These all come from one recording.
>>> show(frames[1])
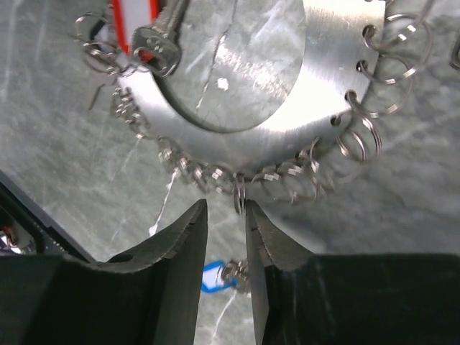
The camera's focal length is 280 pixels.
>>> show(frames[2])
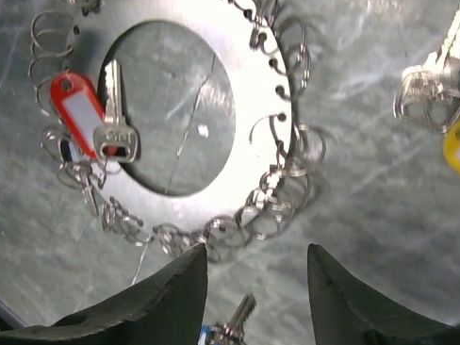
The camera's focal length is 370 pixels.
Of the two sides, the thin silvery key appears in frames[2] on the right.
